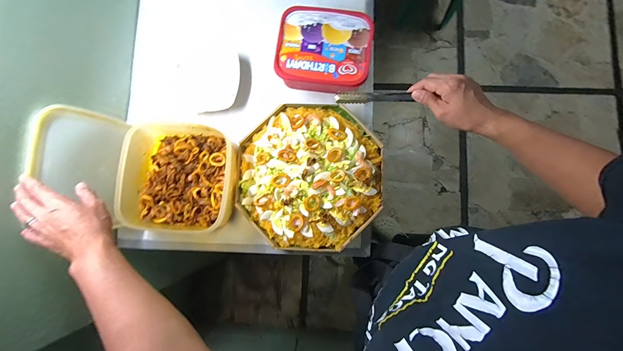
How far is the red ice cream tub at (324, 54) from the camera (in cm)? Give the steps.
Opposite edges: (275, 50), (372, 50)
Actual size: about 21.2 cm
Apparent size = 372 - 275 = 97 px
Focal length: about 280 px
Depth = focal length * actual size / apparent size = 280 * 21.2 / 97 = 61.2 cm
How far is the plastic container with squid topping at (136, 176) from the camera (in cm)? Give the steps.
Opposite edges: (116, 177), (236, 177)
Actual size: about 25.1 cm
Apparent size = 236 - 116 = 120 px
Depth = focal length * actual size / apparent size = 280 * 25.1 / 120 = 58.6 cm
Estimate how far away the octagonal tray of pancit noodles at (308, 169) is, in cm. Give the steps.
Opposite edges: (309, 104), (308, 252)
Actual size: about 30.8 cm
Apparent size = sqrt((309 - 308)^2 + (252 - 104)^2) = 148 px
Depth = focal length * actual size / apparent size = 280 * 30.8 / 148 = 58.3 cm
